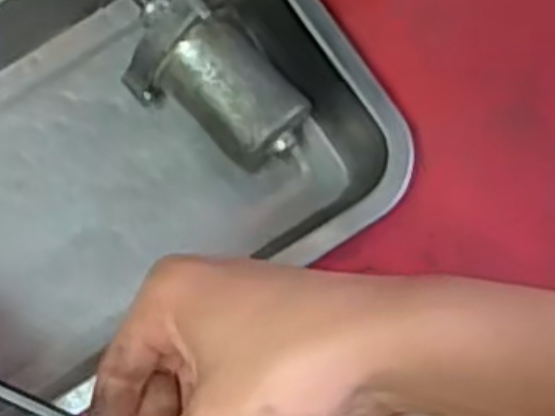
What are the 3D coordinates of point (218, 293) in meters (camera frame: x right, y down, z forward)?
(-0.021, 0.030, 0.336)

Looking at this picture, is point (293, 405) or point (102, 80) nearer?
point (293, 405)

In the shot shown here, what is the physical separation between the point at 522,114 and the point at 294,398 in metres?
0.29

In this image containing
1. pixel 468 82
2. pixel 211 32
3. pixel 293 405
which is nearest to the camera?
pixel 293 405

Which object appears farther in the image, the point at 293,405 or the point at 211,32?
the point at 211,32

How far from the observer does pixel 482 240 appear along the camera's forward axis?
0.53 meters

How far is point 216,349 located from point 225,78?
191mm

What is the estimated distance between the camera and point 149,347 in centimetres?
35.9

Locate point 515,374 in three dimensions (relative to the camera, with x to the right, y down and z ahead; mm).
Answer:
(73, 52, 306)

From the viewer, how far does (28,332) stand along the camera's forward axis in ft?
1.60

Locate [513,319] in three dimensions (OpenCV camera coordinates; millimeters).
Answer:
(73, 35, 308)

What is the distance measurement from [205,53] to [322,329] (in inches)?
8.47

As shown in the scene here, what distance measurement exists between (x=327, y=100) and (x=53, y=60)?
151 millimetres

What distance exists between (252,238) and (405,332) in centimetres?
20.9

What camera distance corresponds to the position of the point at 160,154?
0.53 meters

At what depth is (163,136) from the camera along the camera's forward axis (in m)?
0.53

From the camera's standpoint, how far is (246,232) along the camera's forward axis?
1.676ft

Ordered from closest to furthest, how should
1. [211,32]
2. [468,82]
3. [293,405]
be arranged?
[293,405] < [211,32] < [468,82]

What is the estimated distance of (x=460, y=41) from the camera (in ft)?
1.85

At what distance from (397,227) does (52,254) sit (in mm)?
186

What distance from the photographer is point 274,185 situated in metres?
0.52

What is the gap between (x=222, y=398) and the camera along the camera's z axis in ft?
1.06
